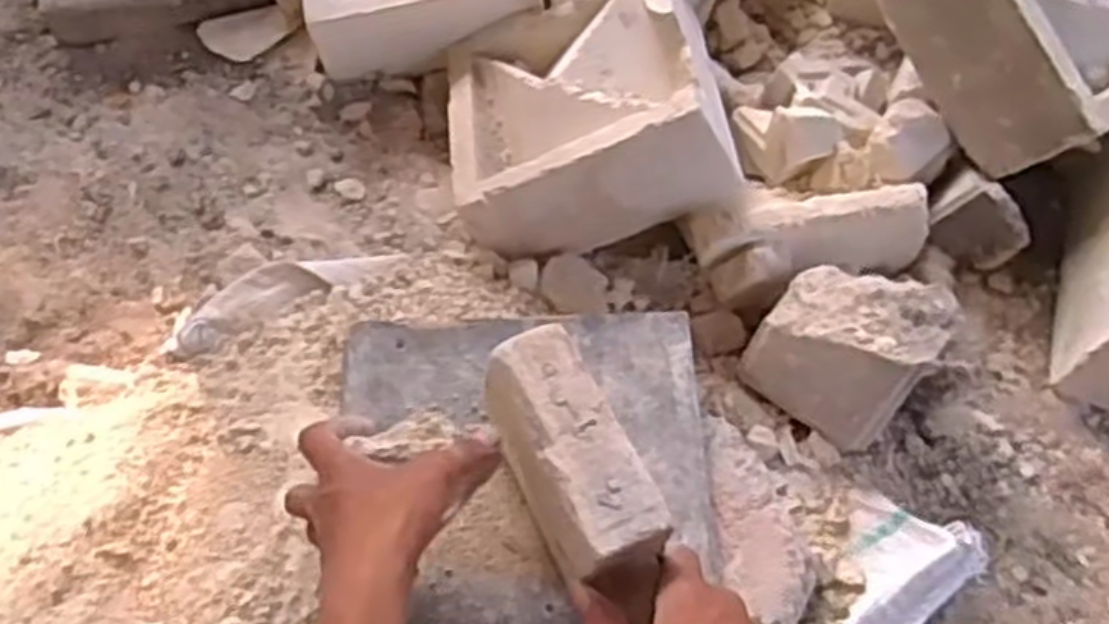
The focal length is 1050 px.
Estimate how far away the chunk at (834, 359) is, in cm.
74.4
